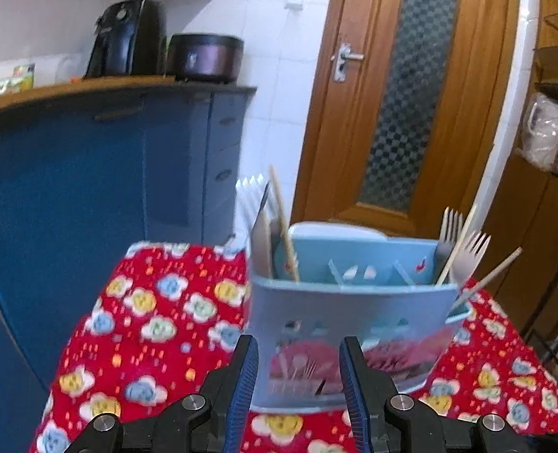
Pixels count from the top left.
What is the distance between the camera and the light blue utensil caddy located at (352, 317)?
18.2 centimeters

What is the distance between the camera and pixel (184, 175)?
95.3 centimeters

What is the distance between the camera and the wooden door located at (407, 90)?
117.6 centimeters

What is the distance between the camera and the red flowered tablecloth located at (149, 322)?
30.4 centimeters

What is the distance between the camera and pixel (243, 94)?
127.3 centimeters

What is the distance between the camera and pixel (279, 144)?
141.6 centimeters

